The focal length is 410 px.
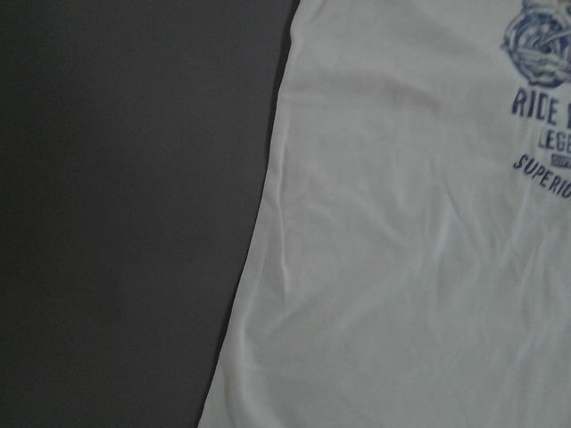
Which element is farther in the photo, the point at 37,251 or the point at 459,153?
the point at 459,153

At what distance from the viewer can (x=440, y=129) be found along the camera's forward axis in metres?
0.236

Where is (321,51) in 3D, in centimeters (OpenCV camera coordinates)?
(1.9, -8.9, 22.3)

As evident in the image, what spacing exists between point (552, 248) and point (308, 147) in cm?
16.2

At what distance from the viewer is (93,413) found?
20.8cm

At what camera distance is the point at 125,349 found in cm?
21.0

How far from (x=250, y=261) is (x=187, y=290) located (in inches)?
1.39

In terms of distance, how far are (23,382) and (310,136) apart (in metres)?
0.189

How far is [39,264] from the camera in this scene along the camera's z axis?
201 mm

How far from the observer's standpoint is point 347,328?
0.759 feet

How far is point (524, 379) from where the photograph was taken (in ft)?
0.817

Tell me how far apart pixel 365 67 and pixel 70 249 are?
0.590 ft

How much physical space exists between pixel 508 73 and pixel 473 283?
0.412ft

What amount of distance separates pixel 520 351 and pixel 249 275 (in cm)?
17.0

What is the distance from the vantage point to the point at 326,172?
0.225 m

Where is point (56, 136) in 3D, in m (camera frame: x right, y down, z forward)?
(-0.111, -0.039, 0.201)

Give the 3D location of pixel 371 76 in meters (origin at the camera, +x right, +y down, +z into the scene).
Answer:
(0.047, -0.077, 0.228)

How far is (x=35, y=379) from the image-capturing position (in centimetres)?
20.2

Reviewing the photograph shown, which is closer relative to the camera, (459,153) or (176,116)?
(176,116)

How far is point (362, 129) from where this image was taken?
0.747 feet

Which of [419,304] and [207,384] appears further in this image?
[419,304]
